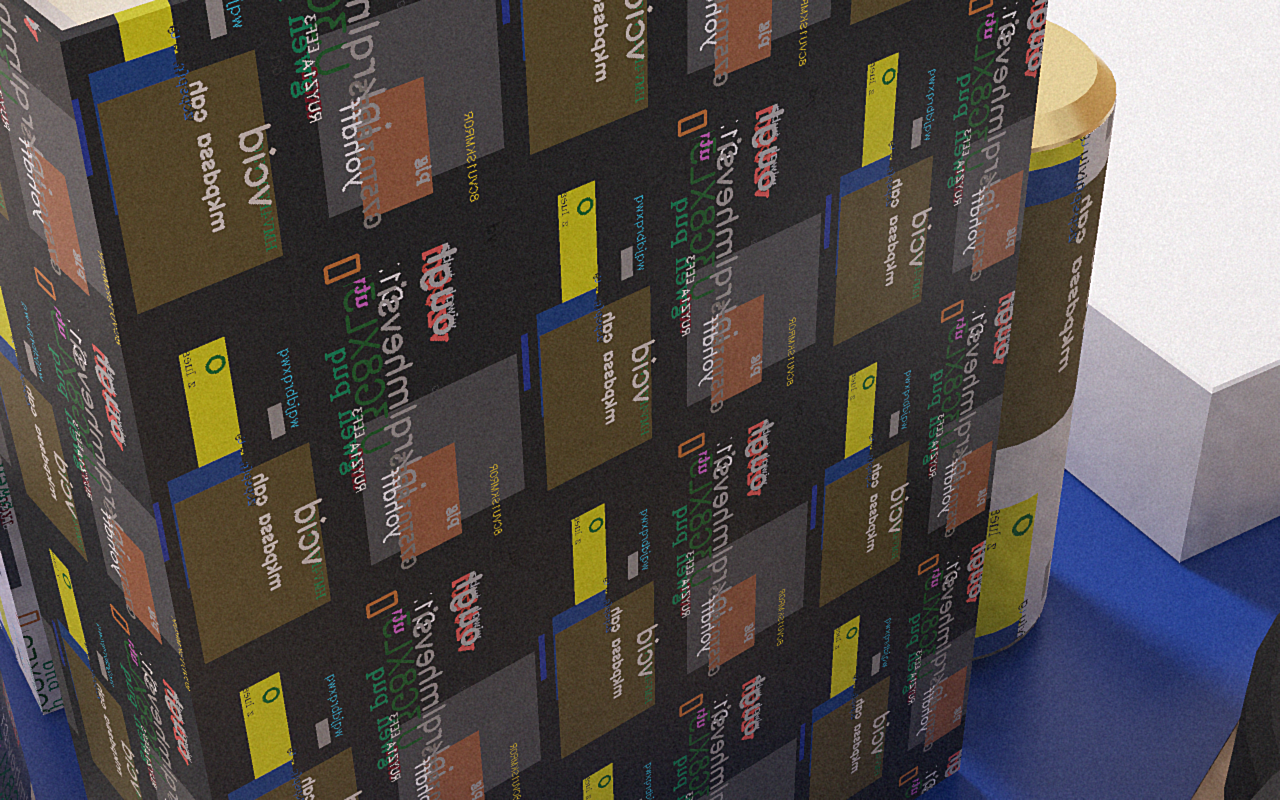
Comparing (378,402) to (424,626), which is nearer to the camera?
(378,402)

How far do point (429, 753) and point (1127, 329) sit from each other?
217 mm

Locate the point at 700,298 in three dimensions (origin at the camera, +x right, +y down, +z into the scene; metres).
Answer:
(0.009, -0.015, 0.304)

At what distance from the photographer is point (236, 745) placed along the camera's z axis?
0.286 metres

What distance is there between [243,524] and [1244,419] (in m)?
0.265

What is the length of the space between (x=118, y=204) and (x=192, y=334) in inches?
0.84

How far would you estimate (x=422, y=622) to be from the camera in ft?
0.980

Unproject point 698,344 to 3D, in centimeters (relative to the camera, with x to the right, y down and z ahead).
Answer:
(0.9, -0.8, 30.8)

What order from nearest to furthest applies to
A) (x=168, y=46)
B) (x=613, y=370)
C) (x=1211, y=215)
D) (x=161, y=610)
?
(x=168, y=46) → (x=161, y=610) → (x=613, y=370) → (x=1211, y=215)

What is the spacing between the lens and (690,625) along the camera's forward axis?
341 mm

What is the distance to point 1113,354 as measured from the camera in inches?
18.59

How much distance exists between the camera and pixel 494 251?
0.894ft

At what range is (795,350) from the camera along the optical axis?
0.324 metres

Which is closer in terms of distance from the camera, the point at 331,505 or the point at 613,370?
the point at 331,505

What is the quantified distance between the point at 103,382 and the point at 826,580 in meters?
0.149

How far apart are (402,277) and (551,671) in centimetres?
8.4

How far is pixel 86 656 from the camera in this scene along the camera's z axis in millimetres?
313

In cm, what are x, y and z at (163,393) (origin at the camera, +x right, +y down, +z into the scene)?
(-5.7, -0.1, 24.9)

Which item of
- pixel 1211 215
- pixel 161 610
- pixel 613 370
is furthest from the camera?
pixel 1211 215

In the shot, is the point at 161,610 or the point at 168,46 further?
the point at 161,610

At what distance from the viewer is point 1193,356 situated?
456 mm

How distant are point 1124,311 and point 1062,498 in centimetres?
5.1

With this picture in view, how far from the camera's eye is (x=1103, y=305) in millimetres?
472
